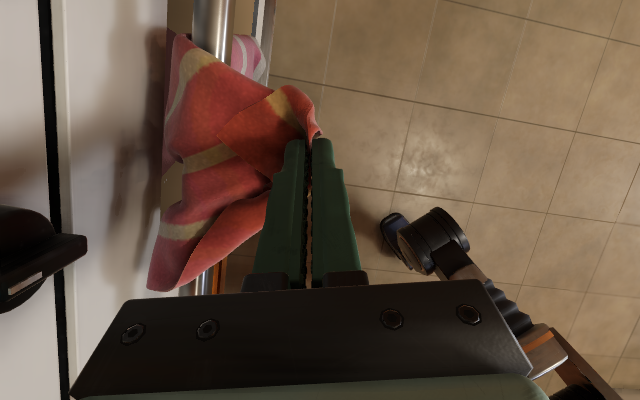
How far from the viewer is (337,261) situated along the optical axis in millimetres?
83

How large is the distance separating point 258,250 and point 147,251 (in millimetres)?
186

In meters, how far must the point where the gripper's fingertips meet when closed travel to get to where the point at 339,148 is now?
0.802

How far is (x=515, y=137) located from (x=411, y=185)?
1.312 ft

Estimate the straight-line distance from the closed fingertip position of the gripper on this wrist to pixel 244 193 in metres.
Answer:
0.049

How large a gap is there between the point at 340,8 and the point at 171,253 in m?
0.918

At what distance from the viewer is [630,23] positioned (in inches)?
37.01

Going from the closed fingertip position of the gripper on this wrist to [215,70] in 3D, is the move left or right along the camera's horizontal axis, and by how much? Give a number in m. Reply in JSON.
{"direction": "left", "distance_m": 0.050}

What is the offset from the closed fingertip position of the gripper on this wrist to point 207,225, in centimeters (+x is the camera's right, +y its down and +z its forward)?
(-6.5, 4.4, 1.3)

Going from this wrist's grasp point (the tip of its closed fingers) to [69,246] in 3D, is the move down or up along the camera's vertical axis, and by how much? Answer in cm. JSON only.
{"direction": "down", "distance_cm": 4.5}

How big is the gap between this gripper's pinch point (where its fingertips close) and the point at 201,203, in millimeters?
72

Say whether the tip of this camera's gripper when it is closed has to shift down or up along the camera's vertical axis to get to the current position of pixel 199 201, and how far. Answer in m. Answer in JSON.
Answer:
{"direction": "down", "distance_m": 0.029}

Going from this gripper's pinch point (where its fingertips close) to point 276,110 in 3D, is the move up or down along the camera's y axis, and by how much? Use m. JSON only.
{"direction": "up", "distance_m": 0.022}

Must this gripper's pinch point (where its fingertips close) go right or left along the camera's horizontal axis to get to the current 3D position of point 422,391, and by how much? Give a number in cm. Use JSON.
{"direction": "right", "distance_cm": 2.2}

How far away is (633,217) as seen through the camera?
1.122 meters

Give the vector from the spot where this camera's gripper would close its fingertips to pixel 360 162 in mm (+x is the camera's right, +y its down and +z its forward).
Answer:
(144, -100, 804)

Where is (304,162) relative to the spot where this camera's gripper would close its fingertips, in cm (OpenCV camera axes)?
(-0.2, 1.0, -2.8)

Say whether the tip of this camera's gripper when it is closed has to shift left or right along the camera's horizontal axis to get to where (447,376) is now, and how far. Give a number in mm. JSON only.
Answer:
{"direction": "right", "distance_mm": 28}

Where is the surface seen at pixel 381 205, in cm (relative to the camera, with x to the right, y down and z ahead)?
(21.9, 2.0, 101.4)

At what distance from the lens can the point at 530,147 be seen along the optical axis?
101.2 centimetres
